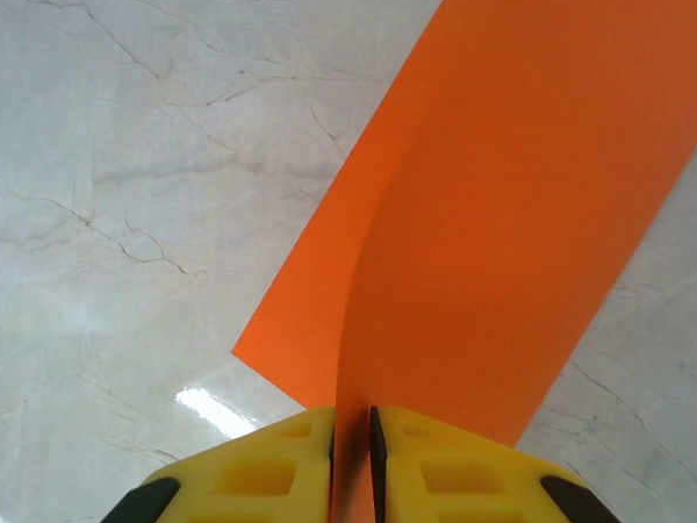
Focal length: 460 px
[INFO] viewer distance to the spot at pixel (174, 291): 17.5 cm
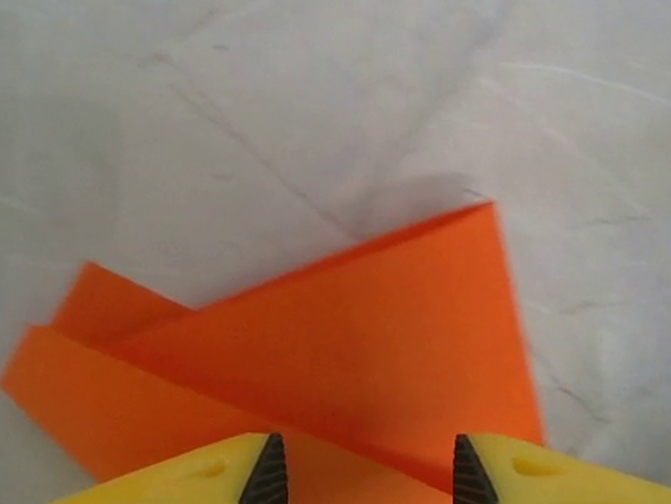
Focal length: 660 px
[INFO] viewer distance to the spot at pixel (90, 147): 9.1 cm
